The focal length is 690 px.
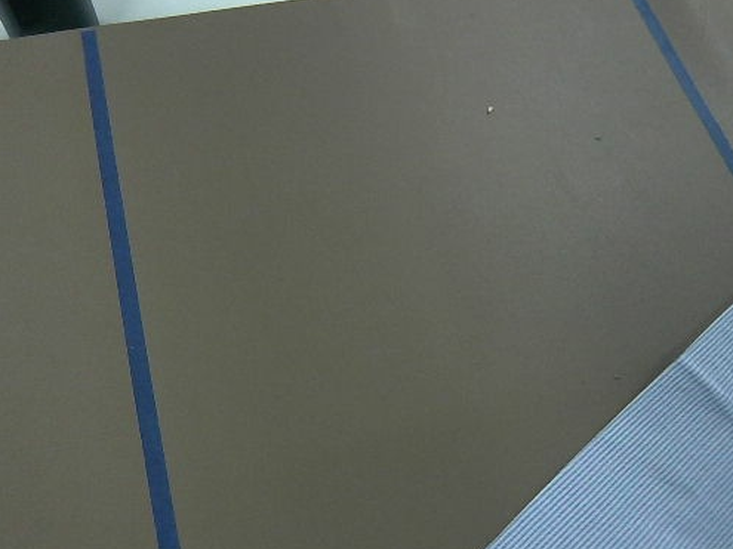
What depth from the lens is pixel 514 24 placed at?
0.51 meters

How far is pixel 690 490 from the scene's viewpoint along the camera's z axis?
1.194ft

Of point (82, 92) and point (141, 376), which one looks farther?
point (82, 92)

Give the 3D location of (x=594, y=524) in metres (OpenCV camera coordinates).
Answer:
(0.119, 0.130, 0.352)

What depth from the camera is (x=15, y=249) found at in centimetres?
39.8

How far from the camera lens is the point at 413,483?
0.36 meters

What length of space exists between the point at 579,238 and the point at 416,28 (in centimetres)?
19.2

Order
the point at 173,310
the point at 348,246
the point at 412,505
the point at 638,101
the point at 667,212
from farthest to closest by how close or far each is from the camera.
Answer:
the point at 638,101
the point at 667,212
the point at 348,246
the point at 173,310
the point at 412,505

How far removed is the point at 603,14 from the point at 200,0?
347mm

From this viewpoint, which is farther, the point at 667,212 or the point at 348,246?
the point at 667,212

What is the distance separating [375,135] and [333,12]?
108 mm

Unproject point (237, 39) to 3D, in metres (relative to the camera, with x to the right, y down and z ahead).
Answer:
(-0.088, -0.160, 0.478)

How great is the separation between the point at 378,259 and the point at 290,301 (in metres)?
0.06

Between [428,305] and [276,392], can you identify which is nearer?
[276,392]

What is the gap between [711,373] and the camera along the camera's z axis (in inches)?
15.46

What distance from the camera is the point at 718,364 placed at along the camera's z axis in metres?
0.40

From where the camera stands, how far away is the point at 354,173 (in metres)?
0.44

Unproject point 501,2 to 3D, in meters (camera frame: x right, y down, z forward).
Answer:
(0.099, -0.201, 0.514)

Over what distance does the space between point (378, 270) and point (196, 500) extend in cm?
16.3

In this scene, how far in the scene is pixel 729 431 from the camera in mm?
380

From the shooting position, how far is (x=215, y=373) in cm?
37.5

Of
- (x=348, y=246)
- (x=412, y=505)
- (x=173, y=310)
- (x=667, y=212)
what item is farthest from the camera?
(x=667, y=212)

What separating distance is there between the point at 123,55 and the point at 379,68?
0.559 ft
